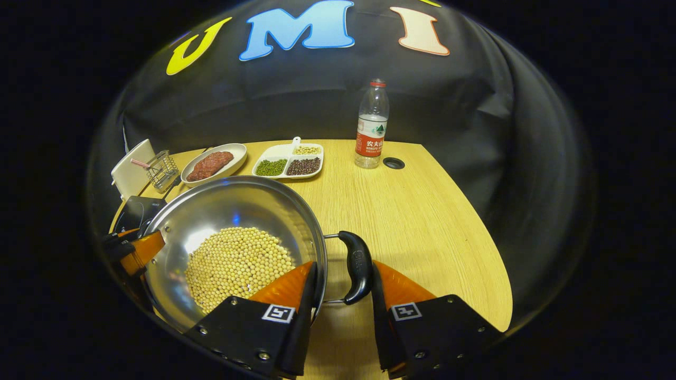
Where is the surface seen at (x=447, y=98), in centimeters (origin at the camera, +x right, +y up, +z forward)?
(33.1, 33.4, 36.2)

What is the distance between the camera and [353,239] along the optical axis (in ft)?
0.47

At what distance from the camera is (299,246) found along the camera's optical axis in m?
0.18

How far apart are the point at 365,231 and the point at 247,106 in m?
0.52

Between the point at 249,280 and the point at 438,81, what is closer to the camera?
the point at 249,280

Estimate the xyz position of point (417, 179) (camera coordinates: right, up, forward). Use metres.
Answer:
(0.174, 0.036, 0.349)

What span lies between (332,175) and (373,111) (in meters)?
0.17

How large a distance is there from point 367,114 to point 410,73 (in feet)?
0.84

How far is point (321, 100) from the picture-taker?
0.41m

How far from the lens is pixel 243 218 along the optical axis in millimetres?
221

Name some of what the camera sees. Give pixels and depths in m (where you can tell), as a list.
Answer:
- water bottle (372, 124)
- black induction cooktop (135, 211)
- steel pot (233, 202): 0.216 m

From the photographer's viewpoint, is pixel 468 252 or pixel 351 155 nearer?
pixel 468 252

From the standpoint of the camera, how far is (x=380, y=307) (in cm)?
7.2

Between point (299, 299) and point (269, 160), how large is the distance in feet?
1.23

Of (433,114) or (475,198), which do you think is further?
(475,198)

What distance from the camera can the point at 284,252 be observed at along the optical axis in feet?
0.62

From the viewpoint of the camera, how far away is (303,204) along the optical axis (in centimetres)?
17.5

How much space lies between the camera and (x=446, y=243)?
217 mm
